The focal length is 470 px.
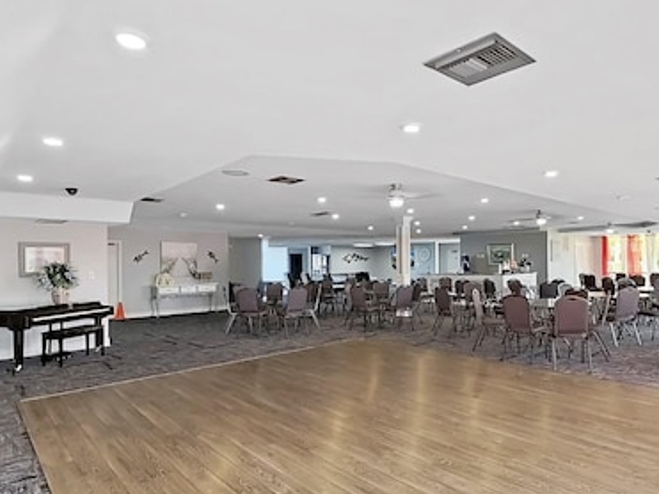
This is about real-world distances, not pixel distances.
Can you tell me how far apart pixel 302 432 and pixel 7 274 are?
6759 mm

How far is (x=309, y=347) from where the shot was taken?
27.0 ft

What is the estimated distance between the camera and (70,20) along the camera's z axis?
2203 mm

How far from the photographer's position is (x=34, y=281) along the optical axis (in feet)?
28.2

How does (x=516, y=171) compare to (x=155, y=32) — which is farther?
(x=516, y=171)

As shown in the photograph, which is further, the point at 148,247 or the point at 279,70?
the point at 148,247

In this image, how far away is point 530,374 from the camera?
18.8 feet

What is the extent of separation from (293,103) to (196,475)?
2.60 meters

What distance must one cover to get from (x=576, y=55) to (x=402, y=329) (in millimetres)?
8209

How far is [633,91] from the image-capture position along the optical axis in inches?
111

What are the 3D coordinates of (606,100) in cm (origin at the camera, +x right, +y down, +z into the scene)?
(188, -98, 300)

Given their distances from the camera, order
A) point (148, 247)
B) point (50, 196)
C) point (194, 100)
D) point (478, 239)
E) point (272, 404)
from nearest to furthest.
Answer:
point (194, 100) < point (272, 404) < point (50, 196) < point (148, 247) < point (478, 239)

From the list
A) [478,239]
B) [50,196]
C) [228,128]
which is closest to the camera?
[228,128]

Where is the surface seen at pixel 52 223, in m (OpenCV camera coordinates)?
(-4.50, -0.38, 8.39)

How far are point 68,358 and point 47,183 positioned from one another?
315cm

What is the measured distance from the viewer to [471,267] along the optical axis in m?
18.6

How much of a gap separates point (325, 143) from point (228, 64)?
1.57m

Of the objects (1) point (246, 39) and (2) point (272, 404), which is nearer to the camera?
(1) point (246, 39)

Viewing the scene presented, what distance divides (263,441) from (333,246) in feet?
59.9

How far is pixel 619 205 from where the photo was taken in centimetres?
853

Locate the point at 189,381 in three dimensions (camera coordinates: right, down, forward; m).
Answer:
(-1.69, 1.68, 6.04)

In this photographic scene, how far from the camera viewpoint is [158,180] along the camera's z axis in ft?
19.9

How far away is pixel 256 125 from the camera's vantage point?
3.68 metres
